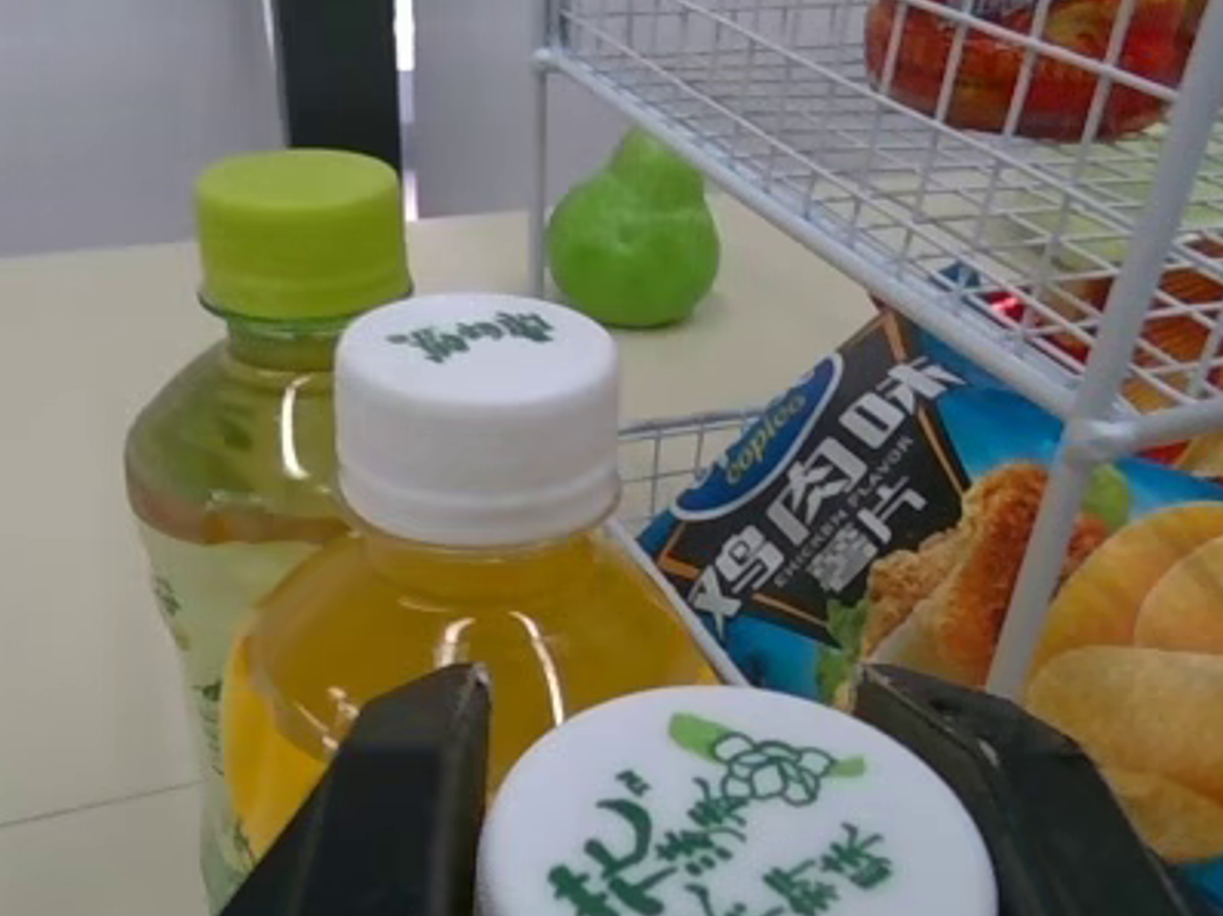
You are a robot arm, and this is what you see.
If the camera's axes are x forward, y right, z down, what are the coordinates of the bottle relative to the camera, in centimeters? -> (17.2, -4.9, -2.0)
